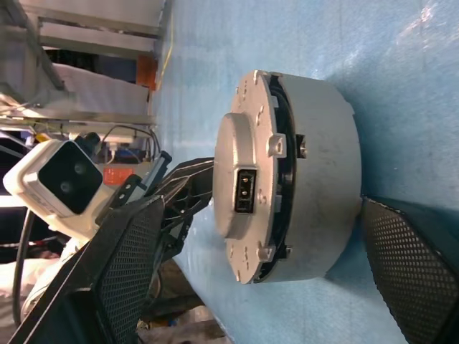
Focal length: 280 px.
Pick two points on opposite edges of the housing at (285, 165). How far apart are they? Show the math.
True size ≈ 7.8 cm
Endpoints: (284, 74), (288, 280)
Apparent size = √((288 - 284)² + (280 - 74)²) = 206 px
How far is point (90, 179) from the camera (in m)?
0.201
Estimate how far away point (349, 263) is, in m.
0.116
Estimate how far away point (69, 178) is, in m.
0.188
